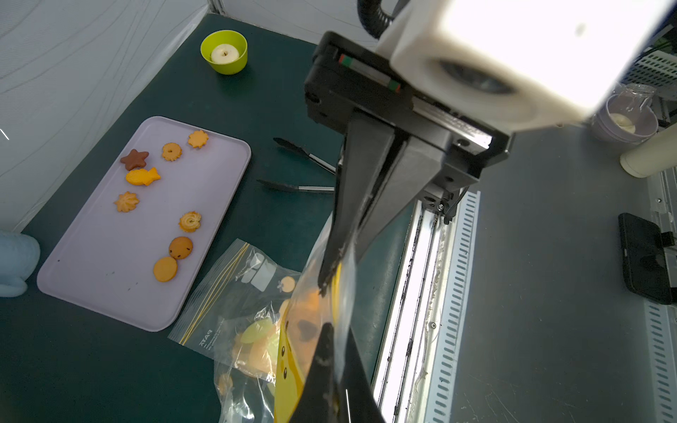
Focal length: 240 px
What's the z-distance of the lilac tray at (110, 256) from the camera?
45.0 cm
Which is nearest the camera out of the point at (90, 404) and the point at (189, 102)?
the point at (90, 404)
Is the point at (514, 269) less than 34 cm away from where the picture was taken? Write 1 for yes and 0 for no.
0
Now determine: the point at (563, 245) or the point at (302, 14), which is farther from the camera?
the point at (302, 14)
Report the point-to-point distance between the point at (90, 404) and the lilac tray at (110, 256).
22.0 cm
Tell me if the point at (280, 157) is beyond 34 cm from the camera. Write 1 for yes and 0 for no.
1
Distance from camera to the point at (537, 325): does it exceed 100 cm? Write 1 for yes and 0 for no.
0
